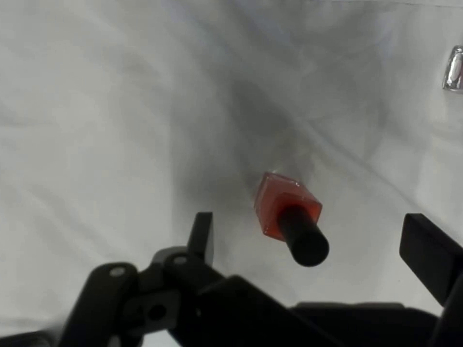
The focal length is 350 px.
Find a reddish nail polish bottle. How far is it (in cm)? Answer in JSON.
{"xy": [288, 207], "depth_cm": 18.7}
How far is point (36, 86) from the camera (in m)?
0.205
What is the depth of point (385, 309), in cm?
9.5
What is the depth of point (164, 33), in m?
0.204
